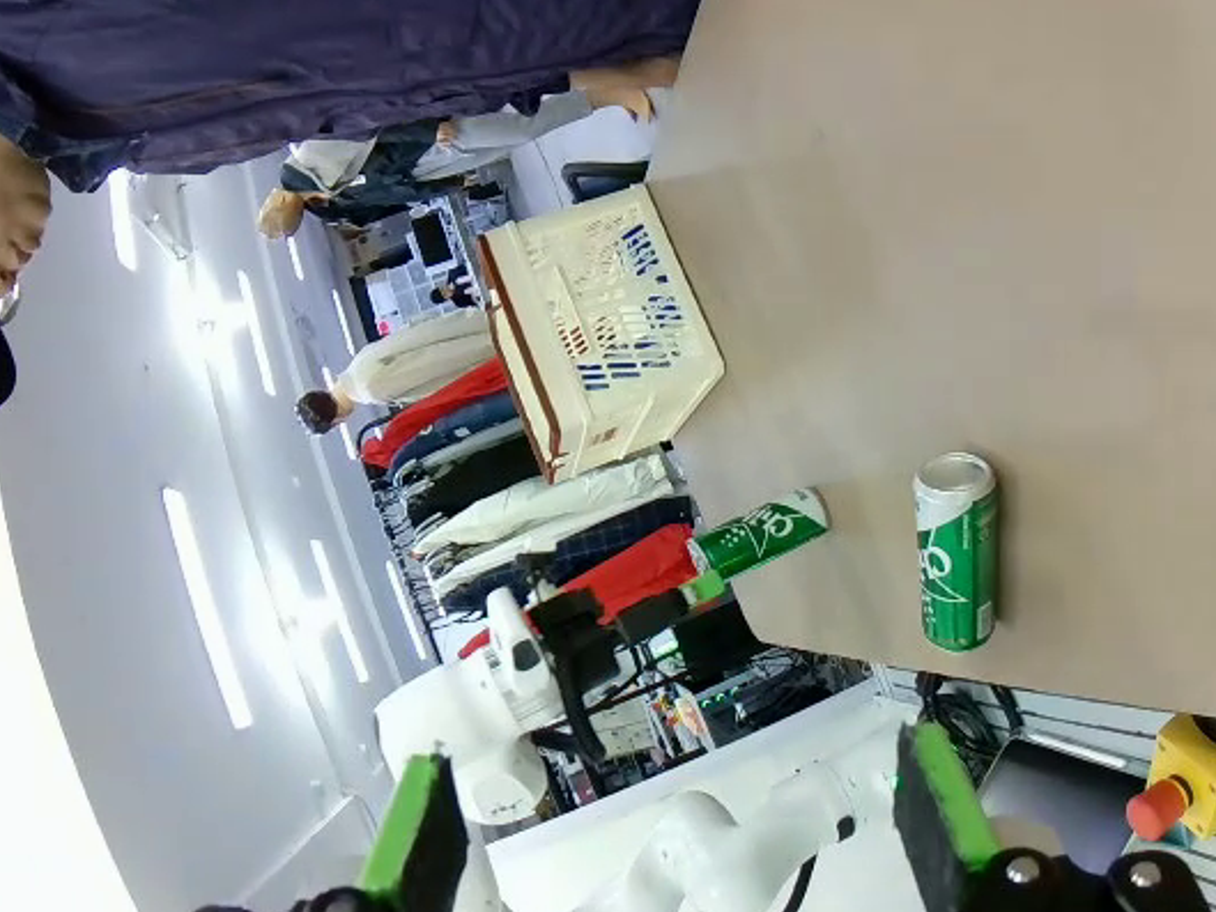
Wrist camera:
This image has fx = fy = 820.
the can at pixel (955,485) width across (inches): 2.0
the can at pixel (955,485) vs the basket at pixel (601,336) nearer camera: can
